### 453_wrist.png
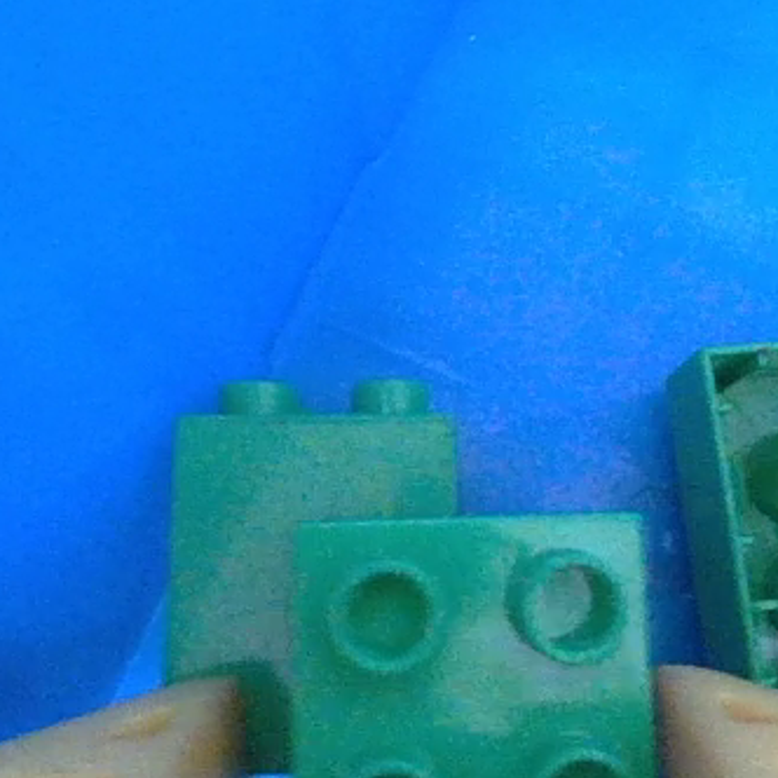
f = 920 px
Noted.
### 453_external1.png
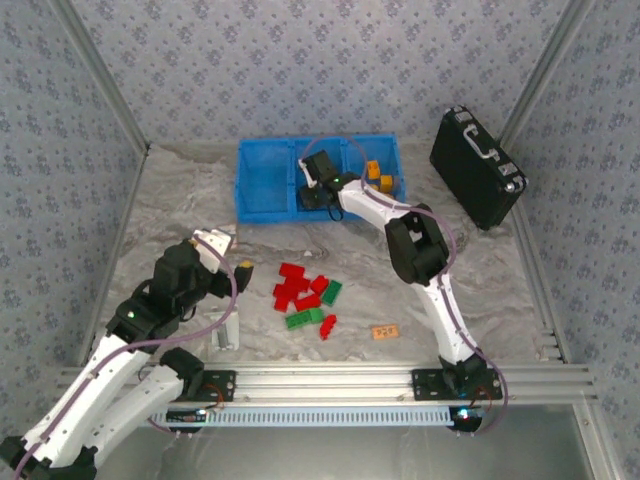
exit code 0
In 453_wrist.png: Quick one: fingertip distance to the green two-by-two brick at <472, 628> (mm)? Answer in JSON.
{"estimate_mm": 20}
